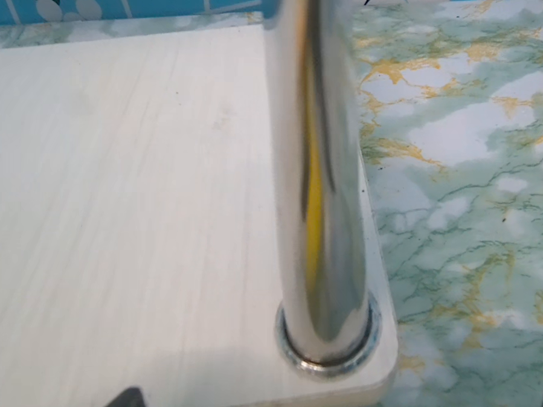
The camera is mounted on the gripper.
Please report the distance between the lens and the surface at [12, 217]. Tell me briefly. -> Roughly 17.2 centimeters.
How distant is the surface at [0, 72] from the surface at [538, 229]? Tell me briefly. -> Looks like 30.1 centimeters.
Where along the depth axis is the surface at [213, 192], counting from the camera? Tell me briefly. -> 16.4 centimeters, roughly.
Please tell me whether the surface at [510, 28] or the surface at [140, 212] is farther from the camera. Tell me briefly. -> The surface at [510, 28] is further.
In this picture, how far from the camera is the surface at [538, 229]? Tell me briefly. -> Somewhere near 19.9 centimeters.
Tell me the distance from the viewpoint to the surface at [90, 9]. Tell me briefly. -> Around 46.0 centimeters.
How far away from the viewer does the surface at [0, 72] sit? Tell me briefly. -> 24.4 centimeters from the camera.
